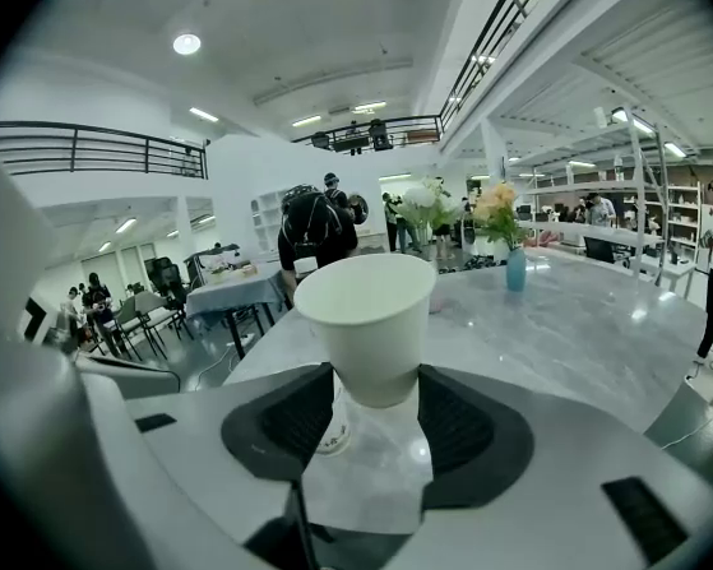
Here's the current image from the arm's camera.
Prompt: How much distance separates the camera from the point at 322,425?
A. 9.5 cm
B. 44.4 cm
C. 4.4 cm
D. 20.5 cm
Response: A. 9.5 cm

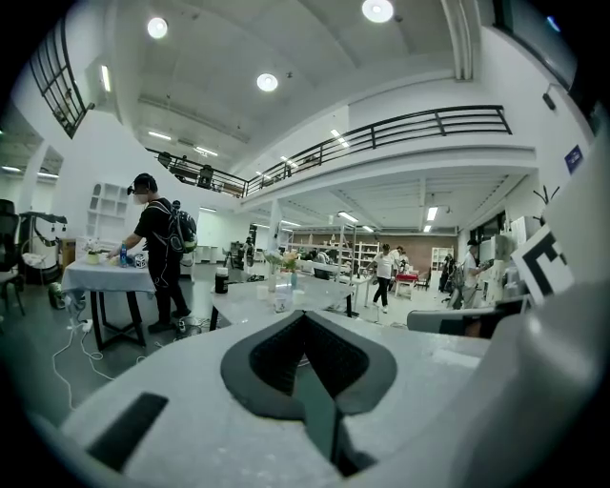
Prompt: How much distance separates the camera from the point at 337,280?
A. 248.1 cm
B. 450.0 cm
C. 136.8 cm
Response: A. 248.1 cm

